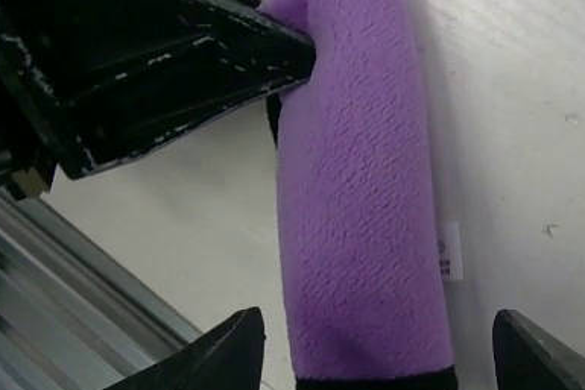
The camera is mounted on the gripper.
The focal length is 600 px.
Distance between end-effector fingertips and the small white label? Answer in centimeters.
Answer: 6.7
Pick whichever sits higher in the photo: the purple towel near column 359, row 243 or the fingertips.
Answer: the purple towel near column 359, row 243
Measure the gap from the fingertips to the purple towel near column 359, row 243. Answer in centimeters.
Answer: 3.2
